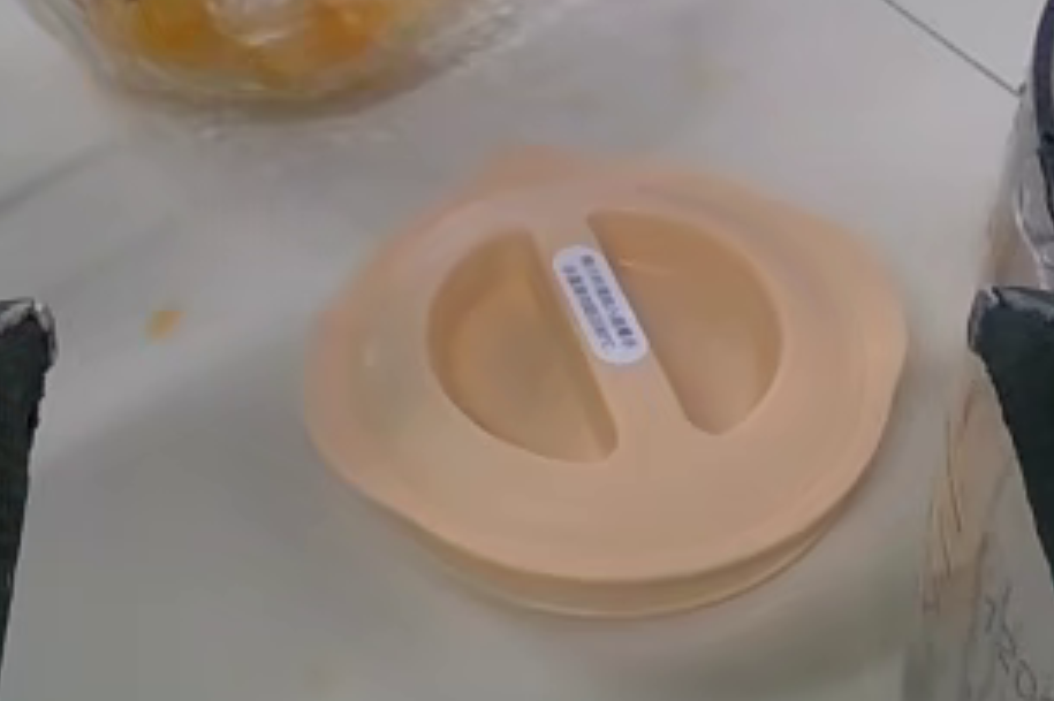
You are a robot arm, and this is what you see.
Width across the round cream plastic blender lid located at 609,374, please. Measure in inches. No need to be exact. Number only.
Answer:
5
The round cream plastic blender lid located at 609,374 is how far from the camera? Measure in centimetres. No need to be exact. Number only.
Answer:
30
